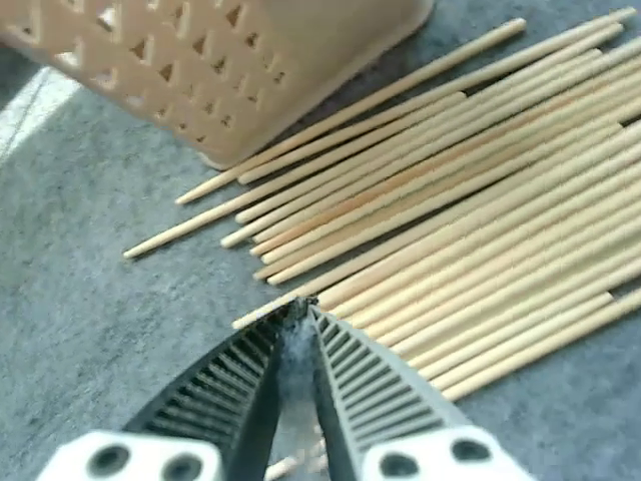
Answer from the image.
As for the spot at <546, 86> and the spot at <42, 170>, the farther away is the spot at <42, 170>.
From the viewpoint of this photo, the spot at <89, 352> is 10.0 inches away.
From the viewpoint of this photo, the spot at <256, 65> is 7.5 inches away.
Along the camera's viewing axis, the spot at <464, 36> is 8.6 inches out.
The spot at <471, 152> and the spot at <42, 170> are 10.3 inches apart.
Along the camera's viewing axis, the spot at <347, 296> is 8.2 inches out.
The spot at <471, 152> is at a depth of 8.0 inches.
